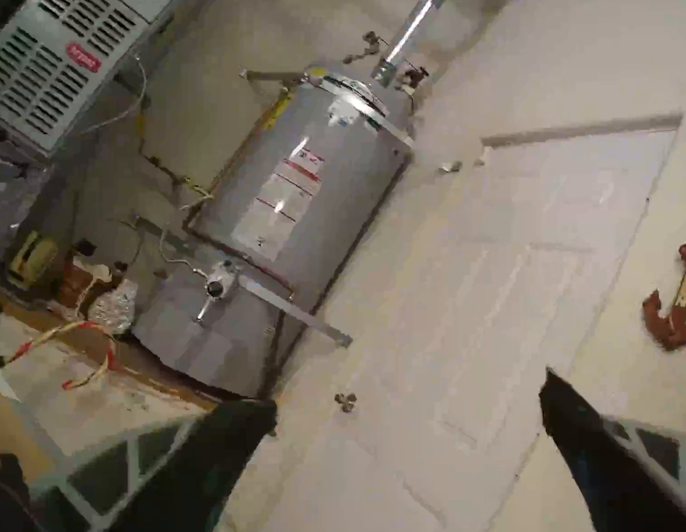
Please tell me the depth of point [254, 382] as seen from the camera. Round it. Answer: Approx. 182 centimetres
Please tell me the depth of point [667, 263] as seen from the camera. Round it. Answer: Approx. 87 centimetres
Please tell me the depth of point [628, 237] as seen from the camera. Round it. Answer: Approx. 103 centimetres
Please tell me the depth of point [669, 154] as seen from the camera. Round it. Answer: Approx. 103 centimetres
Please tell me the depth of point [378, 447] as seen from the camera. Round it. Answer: Approx. 133 centimetres
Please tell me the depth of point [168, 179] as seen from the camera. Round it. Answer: Approx. 214 centimetres
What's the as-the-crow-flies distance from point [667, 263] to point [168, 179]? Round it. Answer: Approx. 206 centimetres
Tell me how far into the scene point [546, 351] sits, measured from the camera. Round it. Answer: Approx. 105 centimetres
